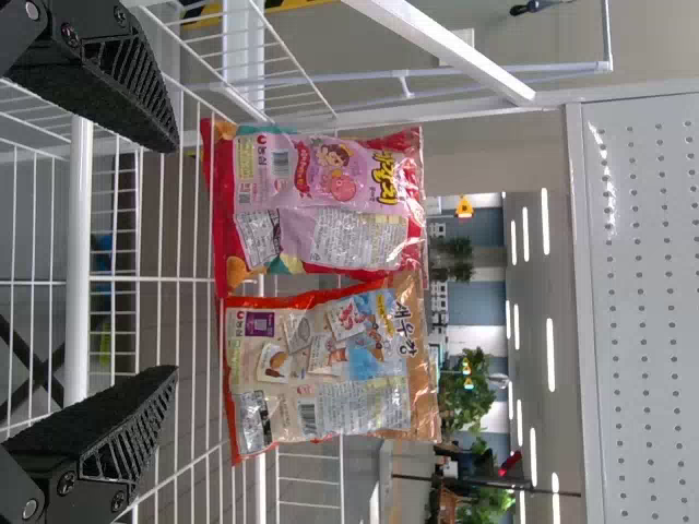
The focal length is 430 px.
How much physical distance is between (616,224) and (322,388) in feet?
1.06

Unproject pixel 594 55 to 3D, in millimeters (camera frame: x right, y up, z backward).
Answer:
(769, 635, -1328)

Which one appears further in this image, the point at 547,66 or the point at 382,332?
the point at 547,66

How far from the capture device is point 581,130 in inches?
16.70

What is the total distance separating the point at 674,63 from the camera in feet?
4.17

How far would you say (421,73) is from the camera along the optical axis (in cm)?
119.1

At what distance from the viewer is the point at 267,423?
0.41m

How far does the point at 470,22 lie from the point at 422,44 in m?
1.33

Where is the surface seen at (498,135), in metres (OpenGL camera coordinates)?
(0.489, 0.399, -1.396)

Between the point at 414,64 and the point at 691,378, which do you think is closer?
the point at 691,378

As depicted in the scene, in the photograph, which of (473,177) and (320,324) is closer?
(320,324)

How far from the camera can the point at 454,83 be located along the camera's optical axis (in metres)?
1.39

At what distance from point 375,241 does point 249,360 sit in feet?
0.55

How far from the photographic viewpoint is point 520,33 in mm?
1392

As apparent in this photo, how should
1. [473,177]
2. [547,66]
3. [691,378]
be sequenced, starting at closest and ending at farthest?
[691,378]
[547,66]
[473,177]

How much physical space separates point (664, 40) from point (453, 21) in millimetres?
638

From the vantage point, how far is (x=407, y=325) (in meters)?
0.41

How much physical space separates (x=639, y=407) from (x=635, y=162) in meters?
0.23

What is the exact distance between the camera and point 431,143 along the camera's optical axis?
145.8 cm

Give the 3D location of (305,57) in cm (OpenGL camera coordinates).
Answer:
(-16.4, 75.9, -161.6)

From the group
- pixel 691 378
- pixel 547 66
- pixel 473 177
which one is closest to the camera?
pixel 691 378

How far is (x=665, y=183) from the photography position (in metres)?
0.41

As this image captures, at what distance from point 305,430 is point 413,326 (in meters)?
0.15
